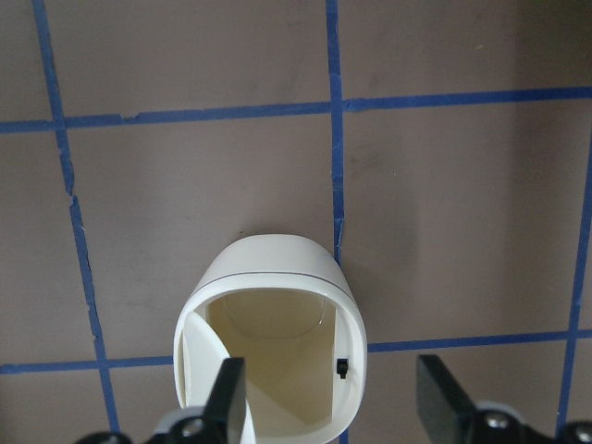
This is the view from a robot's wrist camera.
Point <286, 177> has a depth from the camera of 388 mm.
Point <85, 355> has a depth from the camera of 428 mm.
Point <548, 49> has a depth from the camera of 364 mm.
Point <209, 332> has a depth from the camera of 276 mm.
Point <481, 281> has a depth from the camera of 419 mm.
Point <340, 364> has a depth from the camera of 289 mm.
